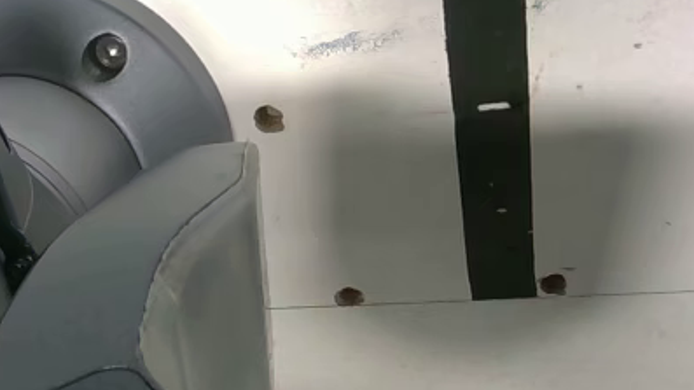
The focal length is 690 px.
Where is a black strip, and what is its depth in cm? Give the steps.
Pixel: (476, 56)
Edge pixels: (445, 46), (526, 43)
Span in the image = sqrt((526 - 445)**2 + (46 - 43)**2) = 81 px
Actual span ~ 2.0 cm
Distance = focal length * actual span / span in the image = 690 * 2.0 / 81 = 17.0 cm
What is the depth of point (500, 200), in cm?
20.1
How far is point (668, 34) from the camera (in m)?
0.167
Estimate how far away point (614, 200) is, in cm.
19.4
